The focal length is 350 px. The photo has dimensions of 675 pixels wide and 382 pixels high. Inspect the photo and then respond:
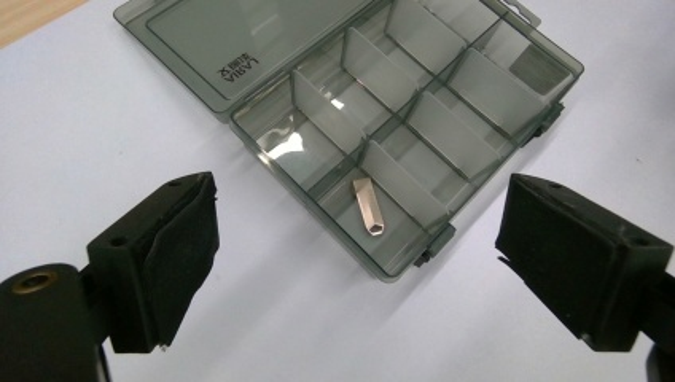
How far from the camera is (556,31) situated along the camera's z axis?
0.29 meters

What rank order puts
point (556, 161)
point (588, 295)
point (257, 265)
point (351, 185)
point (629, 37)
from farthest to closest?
point (629, 37), point (556, 161), point (351, 185), point (257, 265), point (588, 295)

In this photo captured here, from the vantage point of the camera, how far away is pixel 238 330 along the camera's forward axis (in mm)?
199

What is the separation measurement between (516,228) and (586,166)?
0.695 ft

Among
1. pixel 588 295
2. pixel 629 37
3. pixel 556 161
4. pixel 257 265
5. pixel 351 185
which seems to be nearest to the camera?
pixel 588 295

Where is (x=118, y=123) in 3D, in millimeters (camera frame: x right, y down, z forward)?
(-148, -46, 232)

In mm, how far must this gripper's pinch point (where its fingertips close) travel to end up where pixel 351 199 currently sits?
118

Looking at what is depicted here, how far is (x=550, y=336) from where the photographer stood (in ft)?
0.70

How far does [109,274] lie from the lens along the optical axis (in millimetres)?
65

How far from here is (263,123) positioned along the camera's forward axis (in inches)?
9.40

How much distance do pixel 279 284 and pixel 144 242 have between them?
15.0 cm

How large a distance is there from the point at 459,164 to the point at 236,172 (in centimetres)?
15.1

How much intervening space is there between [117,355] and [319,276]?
0.12 m

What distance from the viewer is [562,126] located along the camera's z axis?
262mm

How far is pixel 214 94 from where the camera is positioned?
0.23 meters

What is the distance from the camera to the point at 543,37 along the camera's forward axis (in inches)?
9.18

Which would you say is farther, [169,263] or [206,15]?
[206,15]

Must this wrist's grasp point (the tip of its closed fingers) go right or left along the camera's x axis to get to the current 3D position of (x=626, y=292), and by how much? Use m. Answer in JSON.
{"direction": "right", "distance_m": 0.046}

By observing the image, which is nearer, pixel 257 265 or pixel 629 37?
pixel 257 265

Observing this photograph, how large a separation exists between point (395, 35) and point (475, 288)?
0.627 ft

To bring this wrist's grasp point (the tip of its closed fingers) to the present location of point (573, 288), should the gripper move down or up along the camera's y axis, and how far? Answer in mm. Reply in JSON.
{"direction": "down", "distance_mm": 19}

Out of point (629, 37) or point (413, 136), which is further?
point (629, 37)

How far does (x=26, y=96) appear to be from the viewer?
9.09 inches

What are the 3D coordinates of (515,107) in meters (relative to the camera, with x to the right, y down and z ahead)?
(0.119, -0.056, 0.230)

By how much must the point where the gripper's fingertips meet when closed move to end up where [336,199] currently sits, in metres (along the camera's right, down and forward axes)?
(-0.011, 0.004, 0.117)

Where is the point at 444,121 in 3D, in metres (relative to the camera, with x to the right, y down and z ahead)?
(0.067, -0.044, 0.217)

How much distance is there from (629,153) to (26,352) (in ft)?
1.13
